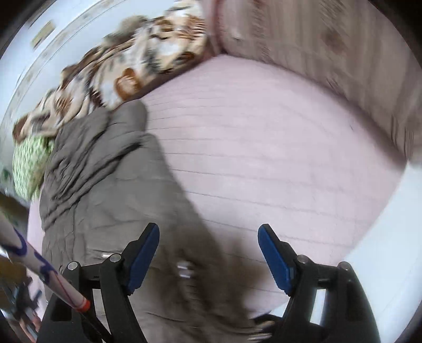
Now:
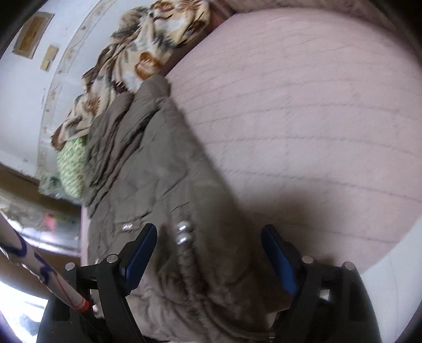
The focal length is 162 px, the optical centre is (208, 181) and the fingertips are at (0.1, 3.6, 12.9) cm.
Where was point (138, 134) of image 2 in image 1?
[114, 161]
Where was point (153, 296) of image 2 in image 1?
[148, 319]
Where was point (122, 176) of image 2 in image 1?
[94, 201]
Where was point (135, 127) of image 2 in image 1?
[113, 154]
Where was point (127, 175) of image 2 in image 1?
[102, 201]
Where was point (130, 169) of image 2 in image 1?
[106, 197]
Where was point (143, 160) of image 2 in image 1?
[126, 194]
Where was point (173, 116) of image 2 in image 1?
[160, 160]
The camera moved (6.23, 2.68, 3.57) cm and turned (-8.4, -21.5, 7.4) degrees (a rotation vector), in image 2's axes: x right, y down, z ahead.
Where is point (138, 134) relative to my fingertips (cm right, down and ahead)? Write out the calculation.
In image 1: (114, 161)
Lens distortion: too large to triangulate
Depth ≈ 30.4 cm
Right of the camera ≈ -14.6 cm
Down from the camera ≈ -9.7 cm
Offset = (right, down, depth) - fingertips = (-14.6, -9.7, 30.4) - (0.1, 3.6, 12.9) = (-14.7, -13.3, 17.5) cm
Between the fingers? no
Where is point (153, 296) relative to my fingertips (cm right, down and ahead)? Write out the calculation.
In image 1: (148, 319)
Lens distortion: large, but it has little effect on this depth
Corrected for the turn = (148, 319) rotated by (8.4, 21.5, -7.4) degrees = (228, 280)
Disparity in x = 228 - 153 = 75 px
Pixels from centre = 228 - 208 = 20 px
Depth = (focal length · move right - pixels from centre · move ahead) / disparity = (162 · 6.23 - 20 · 3.57) / 75 = (1009.26 - 71.4) / 75 = 937.86 / 75 = 12.5 cm
Right of the camera ≈ -5.6 cm
Down from the camera ≈ 11.5 cm
Offset = (right, down, depth) - fingertips = (-5.6, 11.5, 12.5) - (0.1, 3.6, 12.9) = (-5.7, 7.9, -0.4) cm
Between the fingers? no
